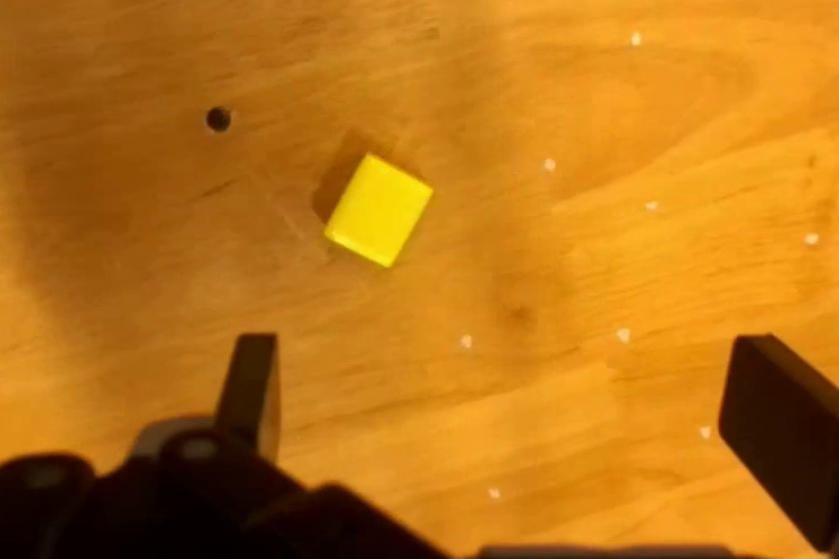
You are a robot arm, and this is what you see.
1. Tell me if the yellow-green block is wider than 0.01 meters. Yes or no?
Yes.
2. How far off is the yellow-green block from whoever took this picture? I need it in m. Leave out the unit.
0.302
